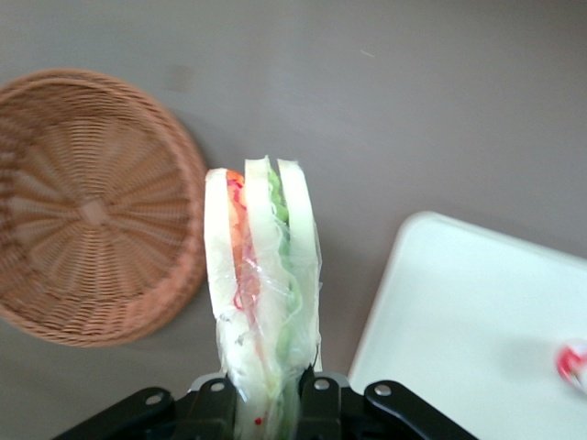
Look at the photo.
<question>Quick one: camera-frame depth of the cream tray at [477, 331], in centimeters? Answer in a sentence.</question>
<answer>It's about 42.0 cm away.</answer>
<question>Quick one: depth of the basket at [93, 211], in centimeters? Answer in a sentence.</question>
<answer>It's about 41.7 cm away.</answer>
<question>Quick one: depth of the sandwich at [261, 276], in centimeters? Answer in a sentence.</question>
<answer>It's about 13.9 cm away.</answer>
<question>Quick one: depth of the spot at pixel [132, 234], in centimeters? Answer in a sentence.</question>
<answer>It's about 41.7 cm away.</answer>
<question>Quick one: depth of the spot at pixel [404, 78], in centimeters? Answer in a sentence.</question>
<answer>It's about 39.6 cm away.</answer>
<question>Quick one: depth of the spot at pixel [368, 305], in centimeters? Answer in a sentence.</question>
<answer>It's about 42.6 cm away.</answer>
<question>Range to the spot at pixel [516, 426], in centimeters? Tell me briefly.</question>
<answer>Maybe 43.2 cm.</answer>
